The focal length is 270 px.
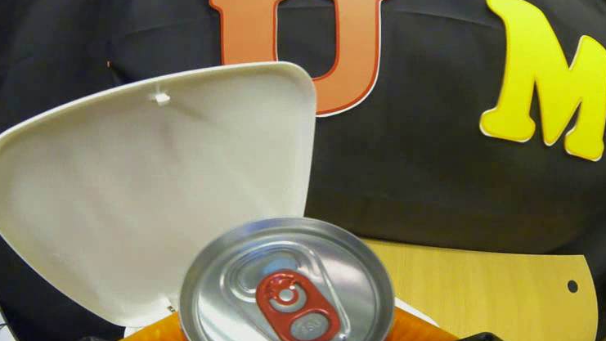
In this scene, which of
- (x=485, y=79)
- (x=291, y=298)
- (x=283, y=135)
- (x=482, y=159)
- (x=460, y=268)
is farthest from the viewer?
(x=460, y=268)

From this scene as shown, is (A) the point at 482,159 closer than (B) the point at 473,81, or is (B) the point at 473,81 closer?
(B) the point at 473,81

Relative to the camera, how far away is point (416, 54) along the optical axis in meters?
0.33

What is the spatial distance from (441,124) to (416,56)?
4.91 inches

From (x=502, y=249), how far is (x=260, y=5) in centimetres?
76.0

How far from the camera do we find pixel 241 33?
38.9 centimetres

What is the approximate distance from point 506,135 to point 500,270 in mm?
362

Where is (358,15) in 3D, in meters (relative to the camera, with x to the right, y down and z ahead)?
(0.087, -0.273, 0.331)

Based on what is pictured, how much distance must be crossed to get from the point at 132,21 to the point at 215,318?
2.198ft

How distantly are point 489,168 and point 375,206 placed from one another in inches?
8.87

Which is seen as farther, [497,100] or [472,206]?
[472,206]

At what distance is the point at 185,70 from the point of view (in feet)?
1.45

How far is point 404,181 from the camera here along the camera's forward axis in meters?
0.42

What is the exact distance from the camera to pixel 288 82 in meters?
0.14

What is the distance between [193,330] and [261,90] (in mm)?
131

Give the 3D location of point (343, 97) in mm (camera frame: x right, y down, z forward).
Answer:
(65, -130, 394)

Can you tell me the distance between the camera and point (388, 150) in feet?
1.35

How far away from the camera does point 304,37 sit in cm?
36.9

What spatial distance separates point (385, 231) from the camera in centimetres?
51.1

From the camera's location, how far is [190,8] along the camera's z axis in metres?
0.39

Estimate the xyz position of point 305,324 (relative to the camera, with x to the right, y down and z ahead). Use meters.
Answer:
(0.001, 0.060, 0.076)

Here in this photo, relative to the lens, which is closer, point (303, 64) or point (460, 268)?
point (303, 64)

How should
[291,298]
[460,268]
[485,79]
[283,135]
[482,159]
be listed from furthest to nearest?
[460,268] → [482,159] → [485,79] → [283,135] → [291,298]
